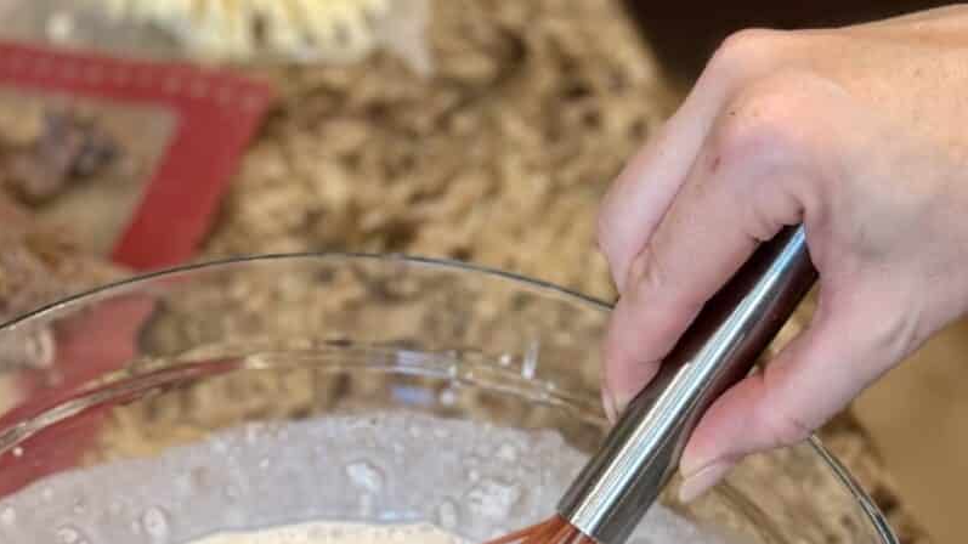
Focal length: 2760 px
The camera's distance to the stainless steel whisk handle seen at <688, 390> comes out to 64.3 cm.
